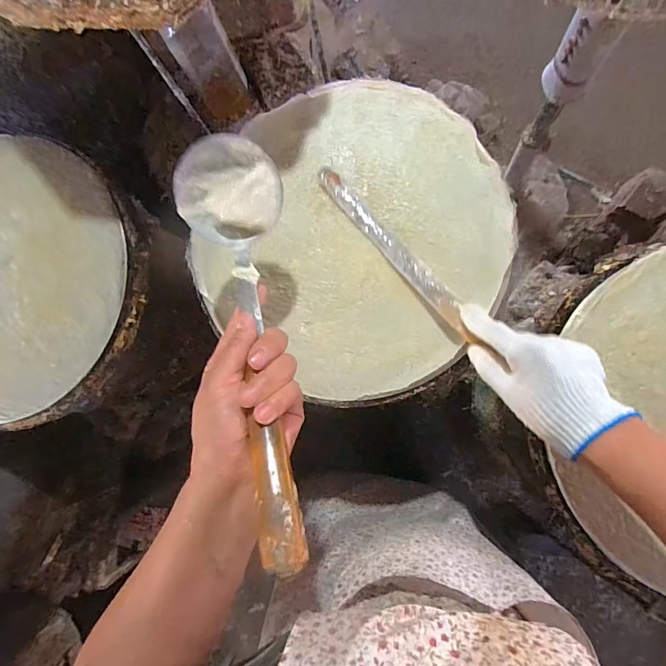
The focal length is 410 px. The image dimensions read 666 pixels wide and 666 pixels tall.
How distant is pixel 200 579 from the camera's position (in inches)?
10.89

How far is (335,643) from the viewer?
246mm

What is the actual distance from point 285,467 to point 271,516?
0.099ft

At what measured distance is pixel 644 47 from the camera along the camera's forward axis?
1166mm

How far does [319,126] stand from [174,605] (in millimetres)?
504

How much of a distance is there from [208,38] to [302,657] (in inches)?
25.74

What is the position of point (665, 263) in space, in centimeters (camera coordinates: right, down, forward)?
(36.9, -7.7, 45.4)

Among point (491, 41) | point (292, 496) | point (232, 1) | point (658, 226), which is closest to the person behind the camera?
point (292, 496)

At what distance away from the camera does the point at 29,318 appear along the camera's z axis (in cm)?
54.1

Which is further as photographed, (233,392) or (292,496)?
(233,392)

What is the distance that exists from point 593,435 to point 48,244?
0.661m

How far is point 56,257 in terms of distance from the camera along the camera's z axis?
541 mm

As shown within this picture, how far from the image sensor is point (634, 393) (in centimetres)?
43.8

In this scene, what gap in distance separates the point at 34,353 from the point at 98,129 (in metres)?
0.489

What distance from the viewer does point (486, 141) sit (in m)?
1.341

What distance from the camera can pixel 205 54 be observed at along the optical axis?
1.795ft

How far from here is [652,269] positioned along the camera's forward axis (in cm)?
45.5

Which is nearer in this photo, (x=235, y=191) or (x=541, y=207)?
(x=235, y=191)

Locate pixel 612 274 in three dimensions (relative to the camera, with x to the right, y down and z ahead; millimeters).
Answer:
(317, -67, 465)

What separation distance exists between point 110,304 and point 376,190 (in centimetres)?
36.9

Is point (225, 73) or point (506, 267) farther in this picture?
point (225, 73)

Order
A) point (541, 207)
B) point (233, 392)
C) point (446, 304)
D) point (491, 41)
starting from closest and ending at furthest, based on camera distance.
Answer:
1. point (233, 392)
2. point (446, 304)
3. point (541, 207)
4. point (491, 41)

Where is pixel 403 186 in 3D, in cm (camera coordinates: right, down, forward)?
(8.5, -17.6, 49.2)
